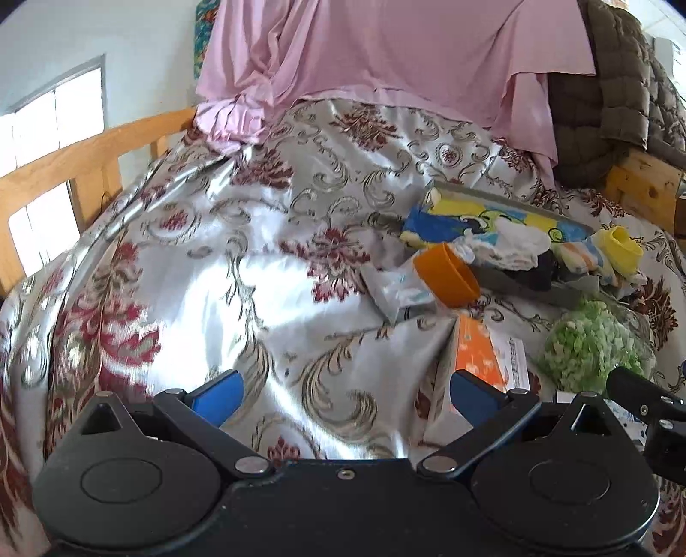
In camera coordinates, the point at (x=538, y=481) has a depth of 1.9 in.
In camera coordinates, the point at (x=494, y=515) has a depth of 1.7 in.
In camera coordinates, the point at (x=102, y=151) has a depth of 14.7 in.
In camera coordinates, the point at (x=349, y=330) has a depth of 12.0 in.
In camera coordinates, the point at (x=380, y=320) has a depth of 13.5 in.
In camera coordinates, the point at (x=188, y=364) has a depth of 8.6 in.
